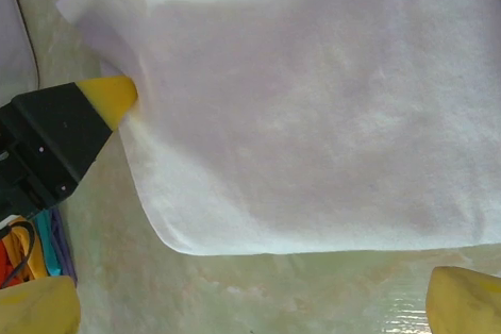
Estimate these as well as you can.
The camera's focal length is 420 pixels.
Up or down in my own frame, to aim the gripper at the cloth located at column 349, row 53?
up
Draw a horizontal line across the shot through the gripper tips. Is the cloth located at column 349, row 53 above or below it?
above
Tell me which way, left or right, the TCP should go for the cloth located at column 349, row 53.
right
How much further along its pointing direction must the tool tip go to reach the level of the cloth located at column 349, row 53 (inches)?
3.9 in
